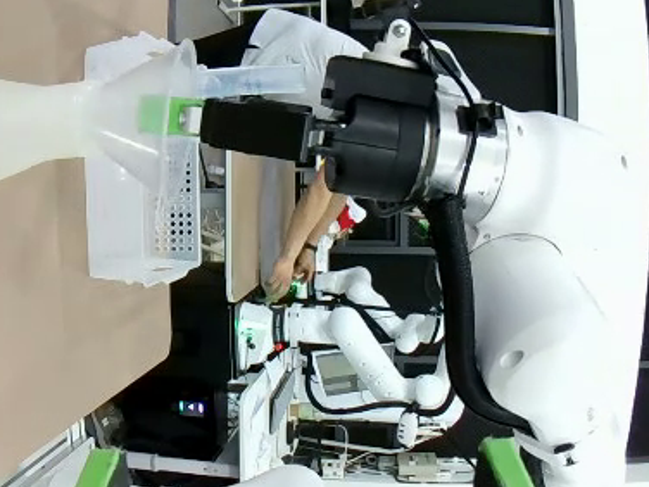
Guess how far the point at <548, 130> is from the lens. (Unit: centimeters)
40.5 centimeters
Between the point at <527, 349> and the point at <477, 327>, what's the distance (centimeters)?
4.2 centimeters
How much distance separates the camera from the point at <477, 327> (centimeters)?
37.8 centimeters
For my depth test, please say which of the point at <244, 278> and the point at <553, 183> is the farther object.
The point at <244, 278>
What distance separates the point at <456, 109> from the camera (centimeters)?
39.0 centimeters
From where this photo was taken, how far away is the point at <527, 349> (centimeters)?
34.4 centimeters
